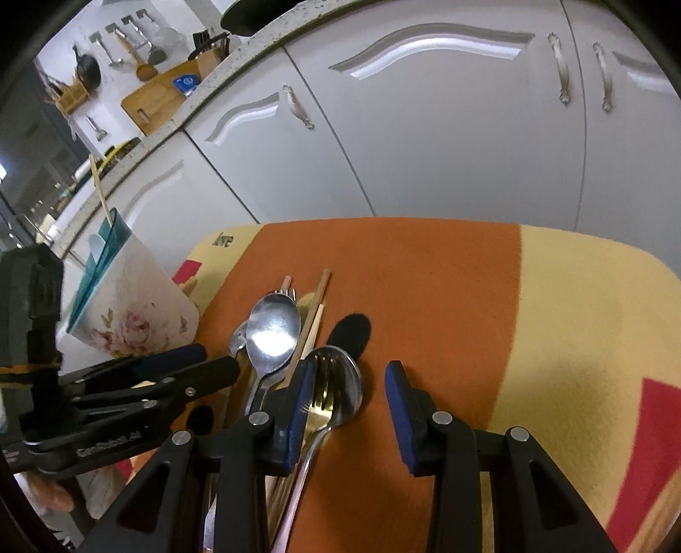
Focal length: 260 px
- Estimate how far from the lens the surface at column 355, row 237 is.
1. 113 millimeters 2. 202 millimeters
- 2
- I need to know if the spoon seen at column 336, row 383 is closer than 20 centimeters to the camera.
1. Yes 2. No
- 1
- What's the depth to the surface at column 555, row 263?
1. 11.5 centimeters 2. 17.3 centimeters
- 1
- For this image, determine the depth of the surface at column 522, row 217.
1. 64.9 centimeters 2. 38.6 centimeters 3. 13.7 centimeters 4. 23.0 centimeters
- 2
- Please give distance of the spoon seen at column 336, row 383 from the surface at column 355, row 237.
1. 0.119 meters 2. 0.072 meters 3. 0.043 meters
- 1
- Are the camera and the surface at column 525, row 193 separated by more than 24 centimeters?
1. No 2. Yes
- 2
